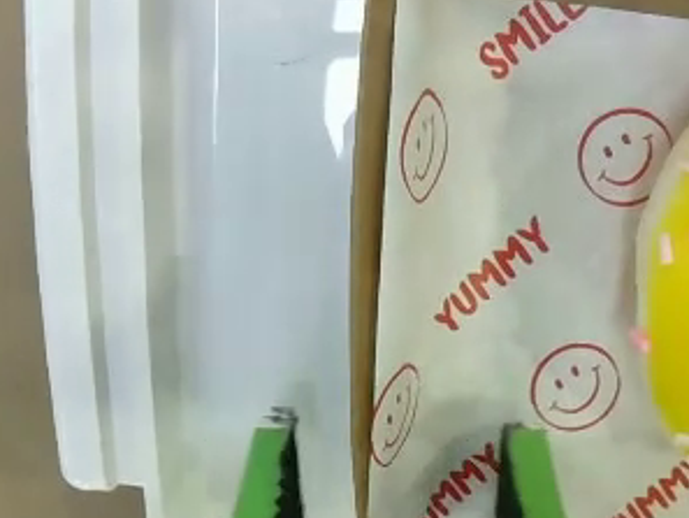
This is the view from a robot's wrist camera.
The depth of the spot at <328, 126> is 5.6 in.
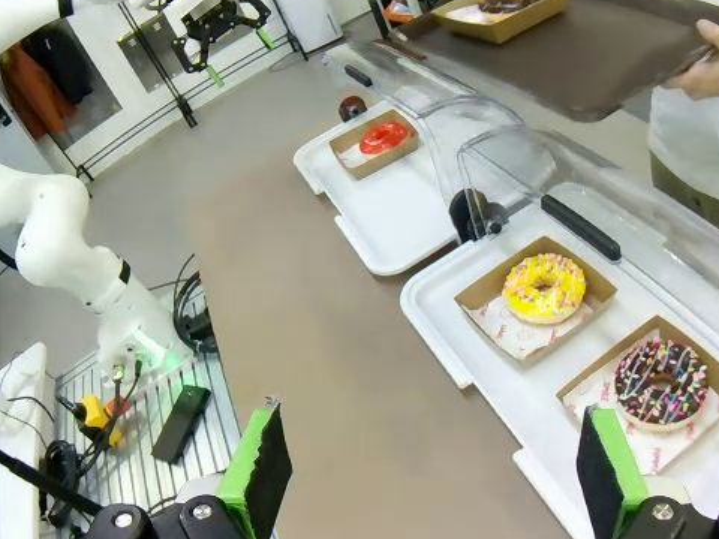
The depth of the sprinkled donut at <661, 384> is 17.5 in.
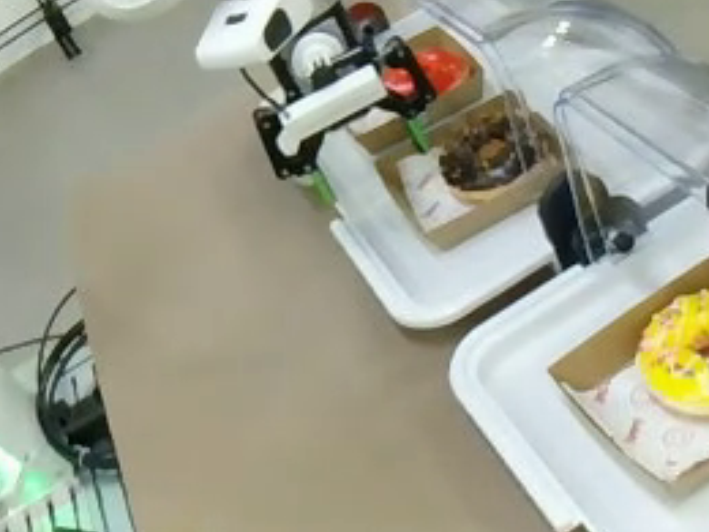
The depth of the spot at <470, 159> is 33.0 in.
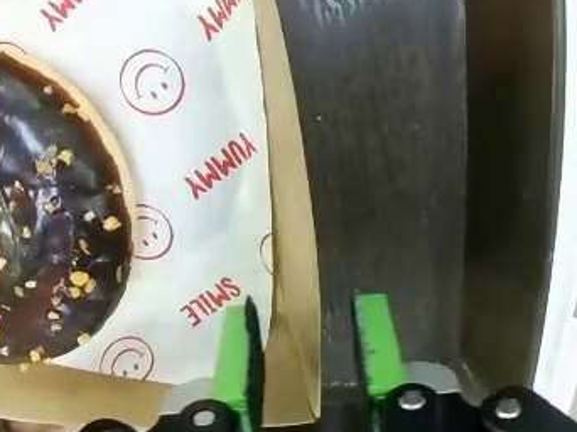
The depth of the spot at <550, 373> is 17.3 in.
